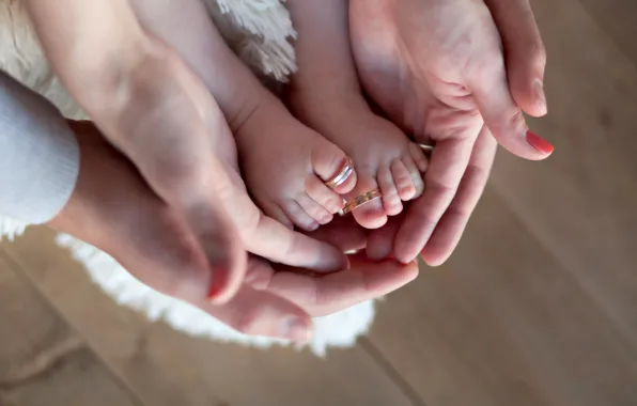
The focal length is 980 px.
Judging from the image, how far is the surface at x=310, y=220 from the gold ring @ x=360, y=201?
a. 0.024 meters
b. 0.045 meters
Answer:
a.
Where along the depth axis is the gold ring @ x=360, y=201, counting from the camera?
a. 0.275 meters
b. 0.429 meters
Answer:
b.
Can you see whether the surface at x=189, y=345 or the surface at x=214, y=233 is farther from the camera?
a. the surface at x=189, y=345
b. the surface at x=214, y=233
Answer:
a.
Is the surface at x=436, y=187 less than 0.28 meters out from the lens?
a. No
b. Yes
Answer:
a.
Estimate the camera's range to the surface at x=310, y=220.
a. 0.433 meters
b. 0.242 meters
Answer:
a.
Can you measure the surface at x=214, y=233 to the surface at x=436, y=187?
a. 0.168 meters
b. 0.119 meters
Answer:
b.
